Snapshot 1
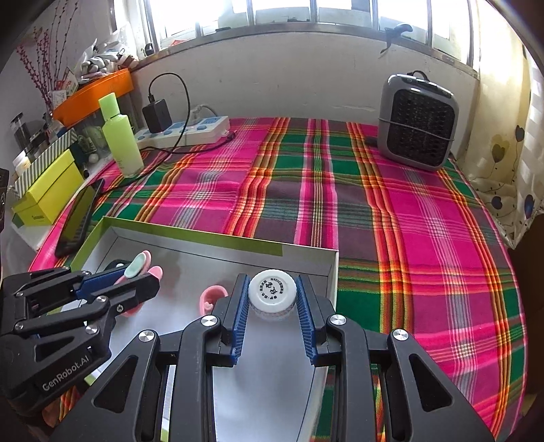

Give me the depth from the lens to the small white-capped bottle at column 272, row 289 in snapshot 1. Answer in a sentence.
The distance from the camera to the small white-capped bottle at column 272, row 289 in snapshot 1 is 111 mm.
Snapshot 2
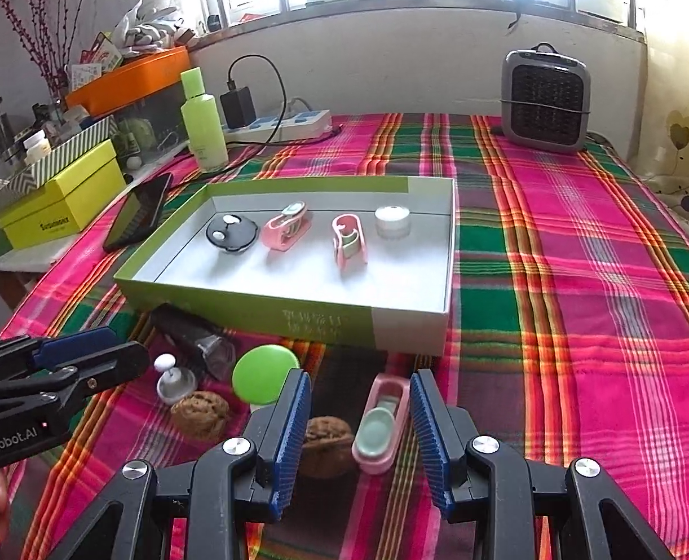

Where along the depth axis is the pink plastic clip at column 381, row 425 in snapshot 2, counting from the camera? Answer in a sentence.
The depth of the pink plastic clip at column 381, row 425 in snapshot 2 is 137 mm.
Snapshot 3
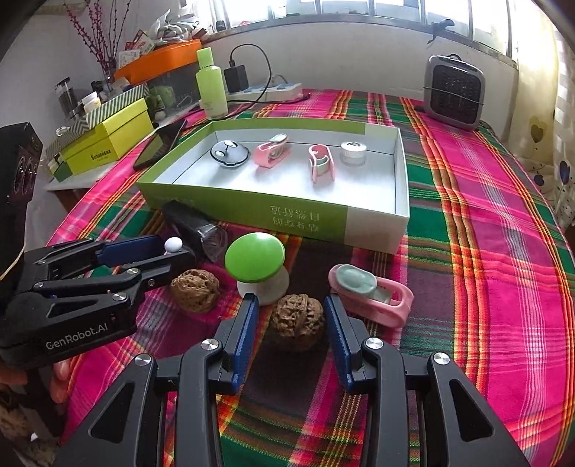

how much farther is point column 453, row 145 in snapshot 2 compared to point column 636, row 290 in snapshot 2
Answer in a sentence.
The range offset of point column 453, row 145 in snapshot 2 beyond point column 636, row 290 in snapshot 2 is 224 mm.
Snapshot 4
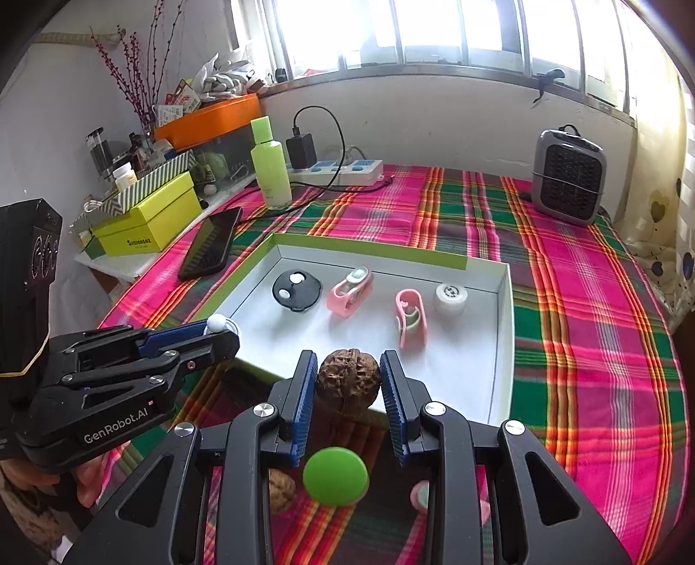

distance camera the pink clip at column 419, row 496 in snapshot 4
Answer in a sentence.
The pink clip at column 419, row 496 in snapshot 4 sits 105 mm from the camera.
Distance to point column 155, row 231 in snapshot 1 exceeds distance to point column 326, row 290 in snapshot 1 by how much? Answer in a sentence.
Point column 155, row 231 in snapshot 1 sits deeper in the scene than point column 326, row 290 in snapshot 1, by 22 mm.
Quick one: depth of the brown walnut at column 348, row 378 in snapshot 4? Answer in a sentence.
The camera's distance to the brown walnut at column 348, row 378 in snapshot 4 comes out to 108 mm.
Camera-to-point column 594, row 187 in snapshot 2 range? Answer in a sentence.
Relative to the camera, point column 594, row 187 in snapshot 2 sits at a depth of 301 mm.
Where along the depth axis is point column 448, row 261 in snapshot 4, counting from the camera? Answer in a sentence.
Looking through the camera, point column 448, row 261 in snapshot 4 is about 220 mm away.
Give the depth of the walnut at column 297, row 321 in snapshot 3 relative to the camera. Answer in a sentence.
Looking through the camera, the walnut at column 297, row 321 in snapshot 3 is about 103 mm away.
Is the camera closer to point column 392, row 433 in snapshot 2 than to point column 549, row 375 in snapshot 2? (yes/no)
yes
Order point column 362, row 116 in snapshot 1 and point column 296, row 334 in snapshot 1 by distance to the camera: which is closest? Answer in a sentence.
Of point column 362, row 116 in snapshot 1 and point column 296, row 334 in snapshot 1, the camera is closer to point column 296, row 334 in snapshot 1.
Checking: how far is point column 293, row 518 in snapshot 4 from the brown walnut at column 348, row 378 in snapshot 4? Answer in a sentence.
The real-world distance between point column 293, row 518 in snapshot 4 and the brown walnut at column 348, row 378 in snapshot 4 is approximately 107 mm.
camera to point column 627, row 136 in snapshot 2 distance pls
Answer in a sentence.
Judging by eye, point column 627, row 136 in snapshot 2 is 490 mm from the camera.
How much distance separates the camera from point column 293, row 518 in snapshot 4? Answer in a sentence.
Looking through the camera, point column 293, row 518 in snapshot 4 is about 117 mm away.
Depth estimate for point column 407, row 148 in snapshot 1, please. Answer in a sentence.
In camera coordinates, point column 407, row 148 in snapshot 1 has a depth of 232 mm.
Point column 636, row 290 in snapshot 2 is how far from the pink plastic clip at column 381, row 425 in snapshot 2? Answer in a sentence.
The real-world distance between the pink plastic clip at column 381, row 425 in snapshot 2 and point column 636, row 290 in snapshot 2 is approximately 210 mm.
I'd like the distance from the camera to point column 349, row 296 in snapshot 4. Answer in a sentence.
The camera is separated from point column 349, row 296 in snapshot 4 by 217 mm.
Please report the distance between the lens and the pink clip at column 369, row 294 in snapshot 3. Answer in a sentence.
Looking through the camera, the pink clip at column 369, row 294 in snapshot 3 is about 109 mm away.
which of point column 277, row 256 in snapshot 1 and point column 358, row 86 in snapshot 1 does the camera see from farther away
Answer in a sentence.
Of the pair point column 277, row 256 in snapshot 1 and point column 358, row 86 in snapshot 1, the one farther out is point column 358, row 86 in snapshot 1.
